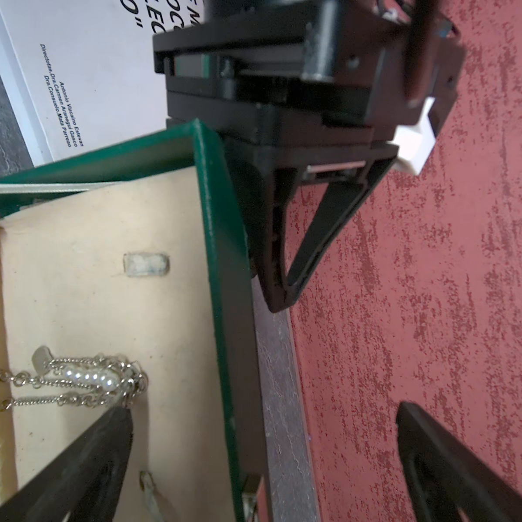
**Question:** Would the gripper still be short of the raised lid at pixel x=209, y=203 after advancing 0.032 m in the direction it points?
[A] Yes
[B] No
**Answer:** B

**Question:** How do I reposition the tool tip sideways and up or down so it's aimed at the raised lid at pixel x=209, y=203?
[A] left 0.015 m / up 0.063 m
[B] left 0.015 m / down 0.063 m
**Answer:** A

